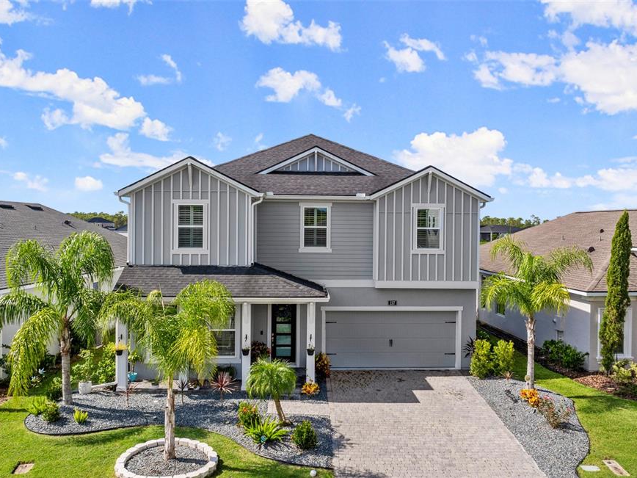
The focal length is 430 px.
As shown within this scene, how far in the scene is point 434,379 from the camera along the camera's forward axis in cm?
1342

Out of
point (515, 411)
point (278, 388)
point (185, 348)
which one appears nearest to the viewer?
point (185, 348)

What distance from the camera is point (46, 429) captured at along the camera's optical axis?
938cm

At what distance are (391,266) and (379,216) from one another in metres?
1.69

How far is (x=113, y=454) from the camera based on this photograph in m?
8.38

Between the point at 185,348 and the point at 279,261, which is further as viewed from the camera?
the point at 279,261

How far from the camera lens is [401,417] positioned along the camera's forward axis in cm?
1055

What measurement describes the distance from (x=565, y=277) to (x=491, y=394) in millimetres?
6318

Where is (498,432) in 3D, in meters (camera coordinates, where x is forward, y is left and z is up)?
(9.83, -4.10, -4.39)

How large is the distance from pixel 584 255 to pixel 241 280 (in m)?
9.90

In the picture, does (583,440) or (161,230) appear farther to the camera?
(161,230)

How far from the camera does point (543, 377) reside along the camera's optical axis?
1385cm

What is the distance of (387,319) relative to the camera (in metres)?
14.5

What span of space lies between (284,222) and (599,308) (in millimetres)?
10681

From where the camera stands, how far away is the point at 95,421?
9.82 m

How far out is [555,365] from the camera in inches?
589

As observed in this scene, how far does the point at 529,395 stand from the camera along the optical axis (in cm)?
1099

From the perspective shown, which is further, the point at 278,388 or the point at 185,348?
the point at 278,388

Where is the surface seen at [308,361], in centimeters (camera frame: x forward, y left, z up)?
(1240, 29, -353)

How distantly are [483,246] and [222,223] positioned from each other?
61.0 ft

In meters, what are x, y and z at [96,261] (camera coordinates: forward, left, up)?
(10.64, 5.52, -0.55)

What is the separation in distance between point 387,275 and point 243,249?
4.78m

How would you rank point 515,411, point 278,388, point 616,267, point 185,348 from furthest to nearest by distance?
point 616,267 > point 515,411 > point 278,388 > point 185,348
